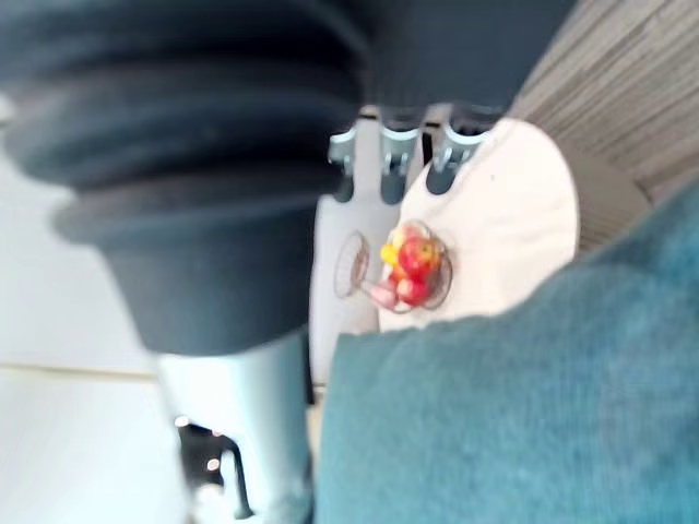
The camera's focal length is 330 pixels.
depth of the surface at x=282, y=459 (cm)	14.7
spatial distance the surface at x=424, y=260 to the surface at x=533, y=241 (cm)	23.5
the surface at x=566, y=210 behind the surface at x=371, y=64 (depth) (cm)	42.9
the surface at x=424, y=260 camera depth (cm)	72.9
sensor-to-surface at x=536, y=118 distance (cm)	89.6
